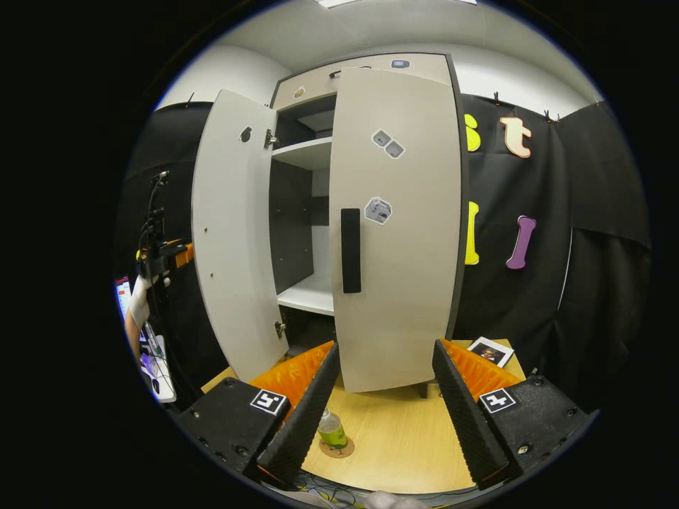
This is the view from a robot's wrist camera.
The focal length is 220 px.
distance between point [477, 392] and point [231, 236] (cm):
50
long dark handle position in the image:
[351, 250]
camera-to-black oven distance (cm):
not visible
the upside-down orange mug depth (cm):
not found
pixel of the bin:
not visible
